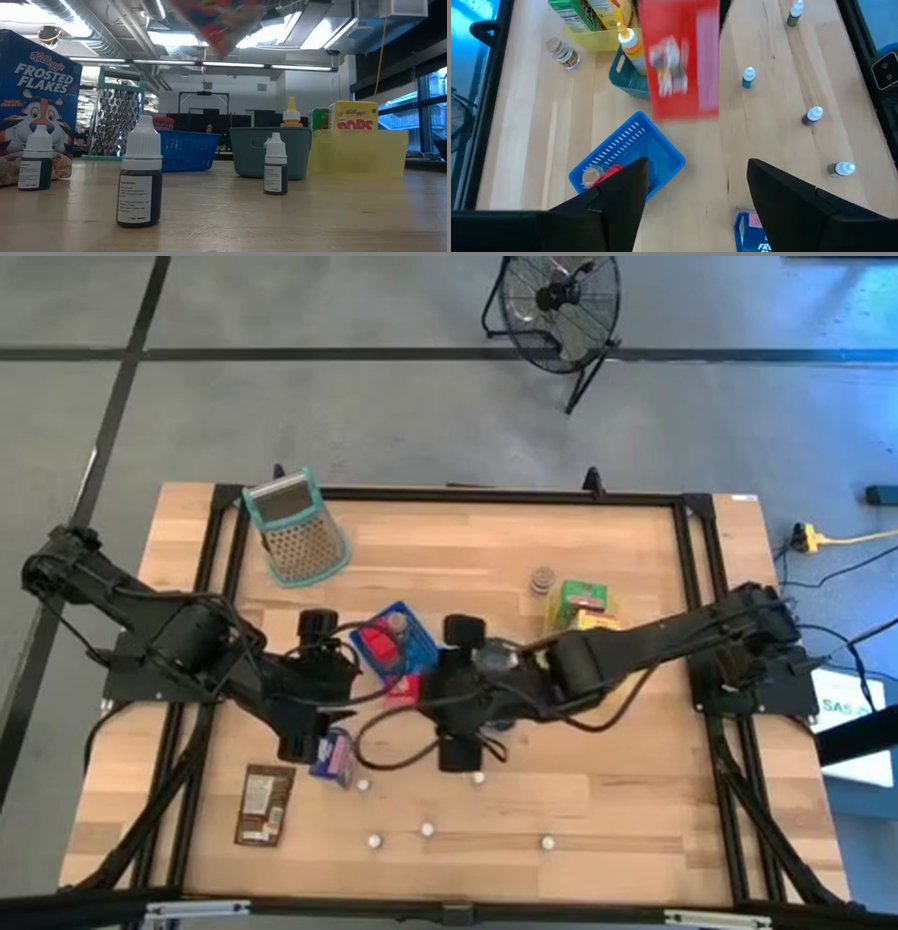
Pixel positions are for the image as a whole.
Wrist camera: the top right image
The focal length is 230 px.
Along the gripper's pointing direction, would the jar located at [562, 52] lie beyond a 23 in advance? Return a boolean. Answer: false
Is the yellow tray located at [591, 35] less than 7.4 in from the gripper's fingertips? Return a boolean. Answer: false
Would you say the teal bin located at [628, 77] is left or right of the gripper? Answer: left
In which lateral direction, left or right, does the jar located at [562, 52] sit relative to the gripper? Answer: left
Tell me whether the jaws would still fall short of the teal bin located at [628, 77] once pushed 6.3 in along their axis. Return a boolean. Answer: true
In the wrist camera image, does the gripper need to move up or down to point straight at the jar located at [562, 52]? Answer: up
